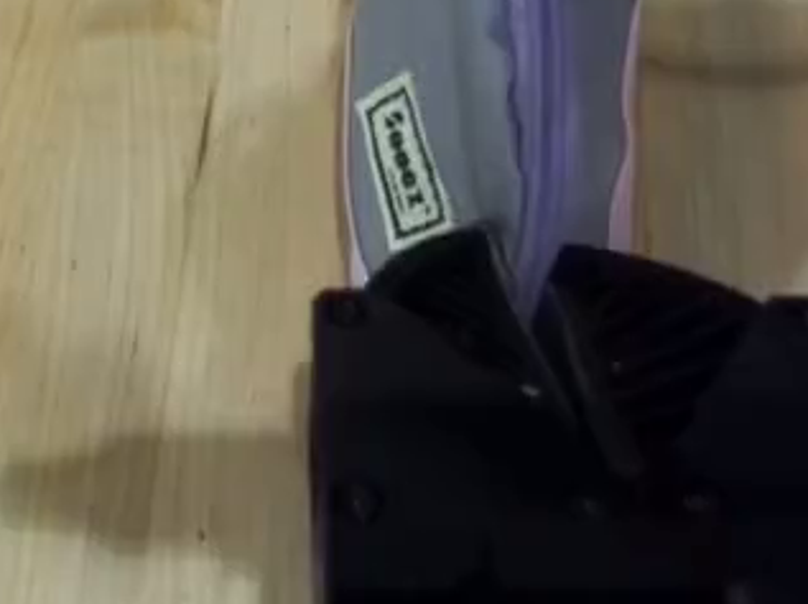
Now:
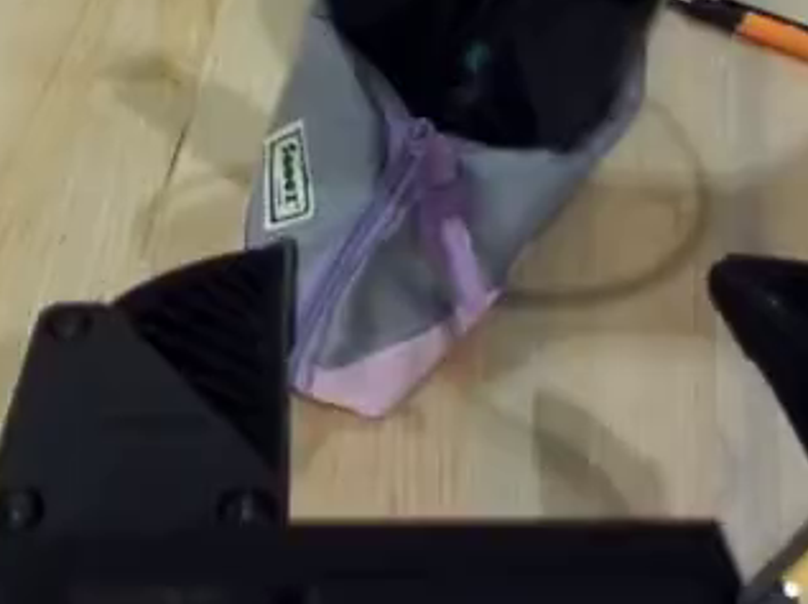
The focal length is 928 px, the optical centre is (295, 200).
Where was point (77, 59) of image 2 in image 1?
[52, 13]
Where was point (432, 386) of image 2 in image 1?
hidden
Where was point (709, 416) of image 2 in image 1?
out of view
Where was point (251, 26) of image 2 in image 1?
out of view
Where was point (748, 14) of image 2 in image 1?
out of view
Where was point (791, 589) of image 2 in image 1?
out of view
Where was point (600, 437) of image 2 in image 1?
out of view
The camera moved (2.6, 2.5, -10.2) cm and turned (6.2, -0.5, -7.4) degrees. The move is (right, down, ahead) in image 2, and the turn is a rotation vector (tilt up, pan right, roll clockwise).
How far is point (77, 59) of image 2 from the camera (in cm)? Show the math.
Same point in image 1: (52, 13)
Lens distortion: small
With the camera's turn undone = (52, 13) rotated by (-6.2, 0.5, 7.4) degrees = (84, 87)
Shift in y = 87 - 59 = 28 px
Pixels from centre = 87 - 200 = -113 px
Depth = (focal length · move down - pixels from centre · move ahead) / shift = (928 · 2.5 - (-113) · (-10.2)) / 28 = (2320 - 1152.6) / 28 = 1167.4 / 28 = 41.7 cm
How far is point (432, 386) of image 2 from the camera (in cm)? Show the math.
Same point in image 1: hidden, so can't triangulate
Depth ≈ 35.3 cm
